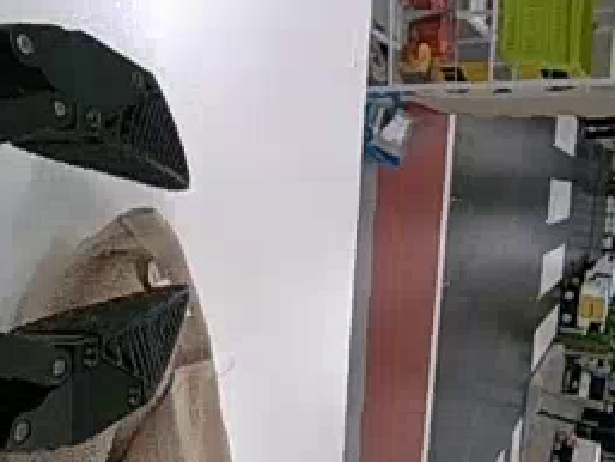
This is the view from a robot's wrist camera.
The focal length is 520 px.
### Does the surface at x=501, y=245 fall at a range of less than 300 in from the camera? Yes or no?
yes

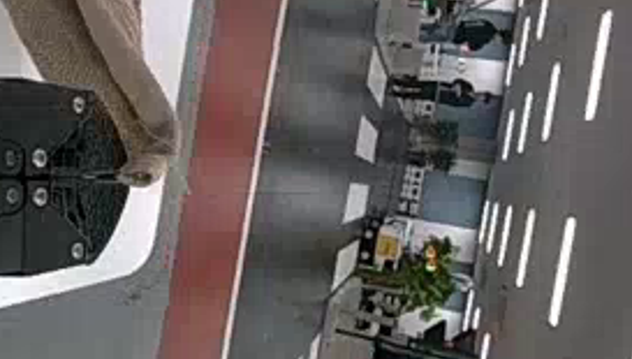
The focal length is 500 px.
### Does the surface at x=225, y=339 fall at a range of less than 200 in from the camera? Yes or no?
yes

